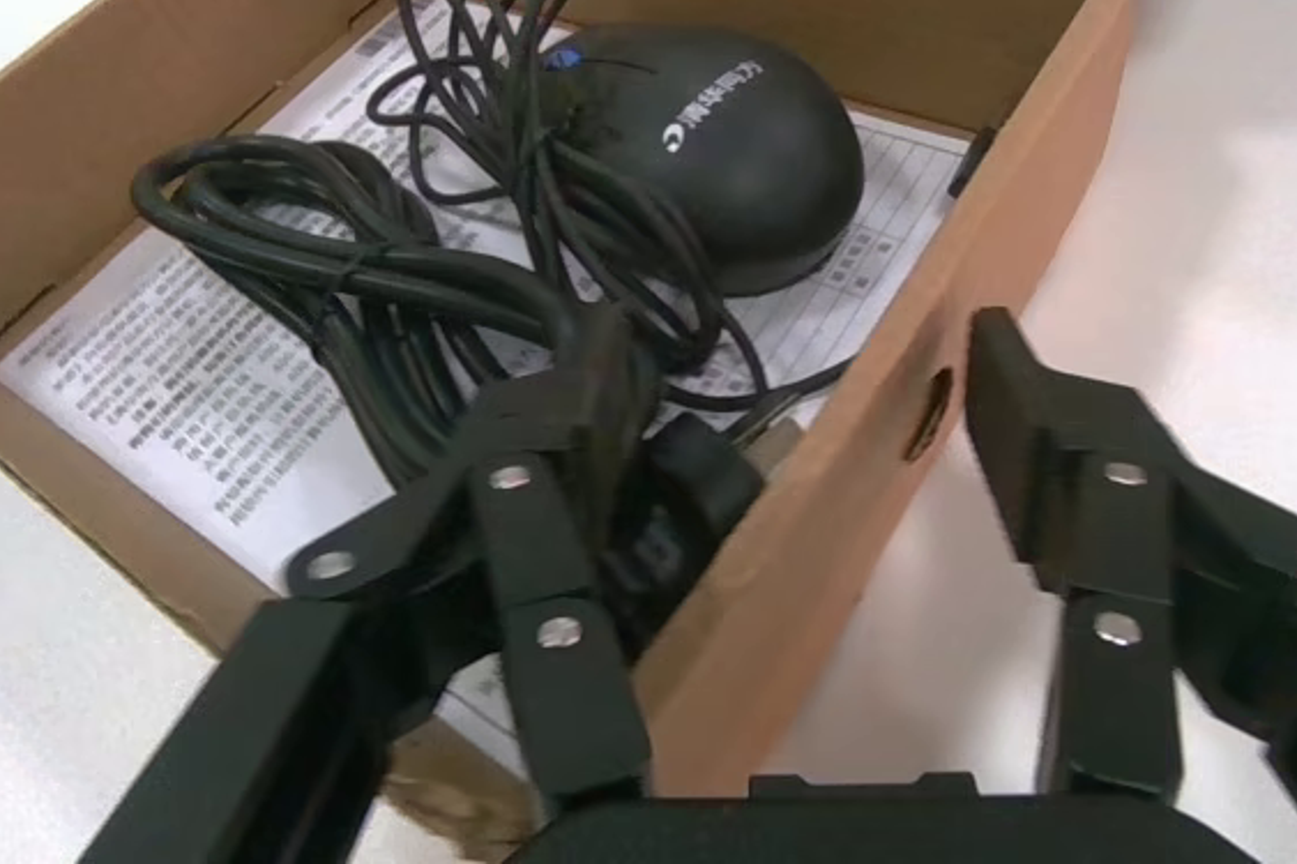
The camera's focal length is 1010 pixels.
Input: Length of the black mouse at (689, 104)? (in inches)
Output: 3.0 inches
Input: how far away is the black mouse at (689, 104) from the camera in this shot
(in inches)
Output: 8.5 inches
